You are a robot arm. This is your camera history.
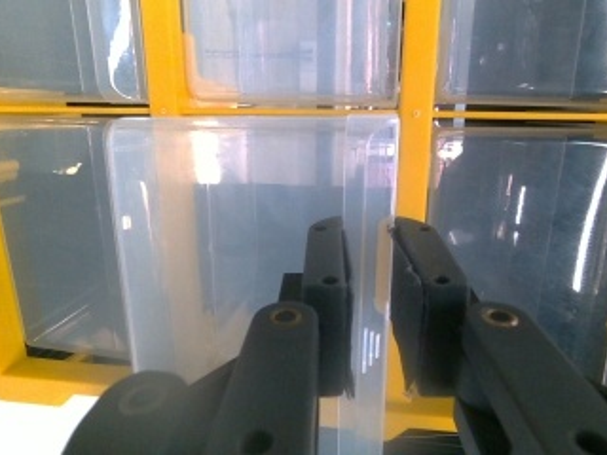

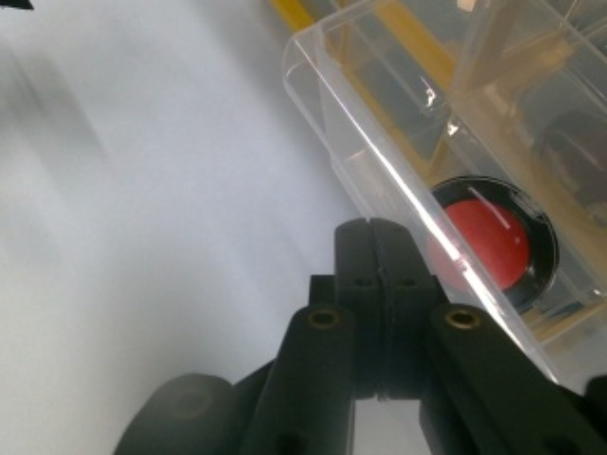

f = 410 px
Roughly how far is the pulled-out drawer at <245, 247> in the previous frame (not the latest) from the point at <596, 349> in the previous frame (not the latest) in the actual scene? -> About 14.9 centimetres
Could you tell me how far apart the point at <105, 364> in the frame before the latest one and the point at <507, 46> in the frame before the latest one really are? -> About 22.4 centimetres
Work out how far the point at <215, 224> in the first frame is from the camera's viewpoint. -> About 16.8 centimetres
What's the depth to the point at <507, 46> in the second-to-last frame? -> About 13.9 centimetres
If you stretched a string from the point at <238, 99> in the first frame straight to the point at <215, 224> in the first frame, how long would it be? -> About 5.0 centimetres
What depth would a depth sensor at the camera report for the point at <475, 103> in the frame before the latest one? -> About 14.5 centimetres
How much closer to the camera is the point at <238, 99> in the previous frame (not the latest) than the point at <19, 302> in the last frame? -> 14.9 centimetres
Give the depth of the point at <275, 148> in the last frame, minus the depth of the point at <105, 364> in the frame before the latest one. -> 12.5 centimetres
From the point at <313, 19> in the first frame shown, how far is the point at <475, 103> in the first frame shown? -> About 6.5 centimetres
